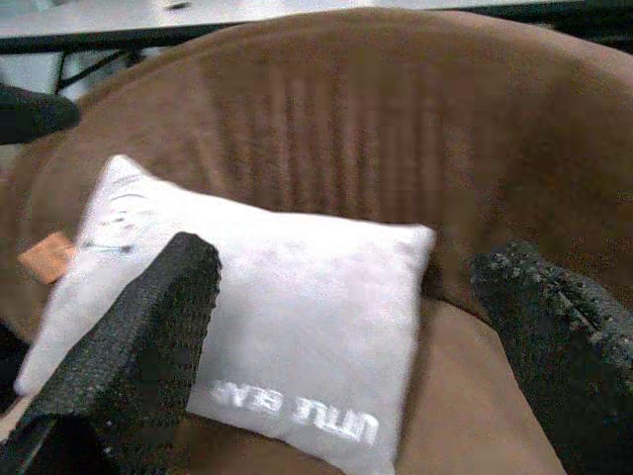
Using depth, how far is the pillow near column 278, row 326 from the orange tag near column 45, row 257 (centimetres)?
Roughly 31 centimetres.
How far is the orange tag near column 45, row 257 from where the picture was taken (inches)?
Roughly 19 inches.
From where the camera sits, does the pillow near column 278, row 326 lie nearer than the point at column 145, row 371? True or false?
False.
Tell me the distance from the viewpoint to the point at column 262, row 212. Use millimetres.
Roughly 458 millimetres.
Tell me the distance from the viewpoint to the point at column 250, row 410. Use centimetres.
Roughly 37 centimetres.
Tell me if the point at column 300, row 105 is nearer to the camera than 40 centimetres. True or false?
False.
